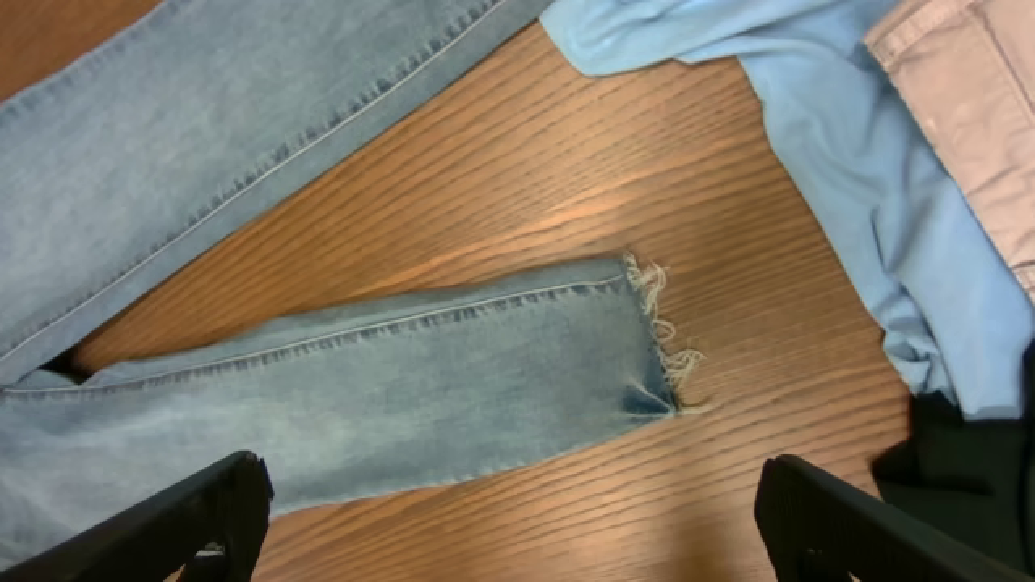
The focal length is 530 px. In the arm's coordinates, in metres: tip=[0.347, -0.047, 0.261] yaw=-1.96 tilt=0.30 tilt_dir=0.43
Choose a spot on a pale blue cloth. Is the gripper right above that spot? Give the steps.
Pale blue cloth: pixel (929, 274)
Spot straight below the gripper: (604, 253)
Offset right in the picture ≈ 0.181 m
Offset up in the picture ≈ 0.000 m
Picture right, in the arm's axes = (cos(yaw), sin(yaw)) = (cos(-1.96), sin(-1.96)) = (-0.379, -0.925)
Picture up, in the arm's axes = (-sin(yaw), cos(yaw)) = (0.925, -0.379)
Move = offset right · picture right + offset up · picture up = 0.181 · (-0.379, -0.925) + 0.000 · (0.925, -0.379) = (-0.069, -0.167) m
Target = tip + move = (0.347, -0.047) + (-0.069, -0.167) = (0.278, -0.214) m
Distance to move = √((-0.069)² + (-0.167)²) = 0.181 m
Lined up (within 0.02 m)? 0.181 ≥ 0.02, so no
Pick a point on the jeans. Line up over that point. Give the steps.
Jeans: pixel (437, 387)
Spot straight below the gripper: (604, 253)
Offset right in the picture ≈ -0.122 m
Offset up in the picture ≈ -0.108 m
Picture right, in the arm's axes = (cos(yaw), sin(yaw)) = (cos(-1.96), sin(-1.96)) = (-0.379, -0.925)
Picture up, in the arm's axes = (-sin(yaw), cos(yaw)) = (0.925, -0.379)
Move = offset right · picture right + offset up · picture up = -0.122 · (-0.379, -0.925) + (-0.108) · (0.925, -0.379) = (-0.054, 0.154) m
Target = tip + move = (0.347, -0.047) + (-0.054, 0.154) = (0.293, 0.107) m
Distance to move = √((-0.054)² + 0.154²) = 0.163 m
Lined up to begin with (within 0.02 m)? 0.163 ≥ 0.02, so no
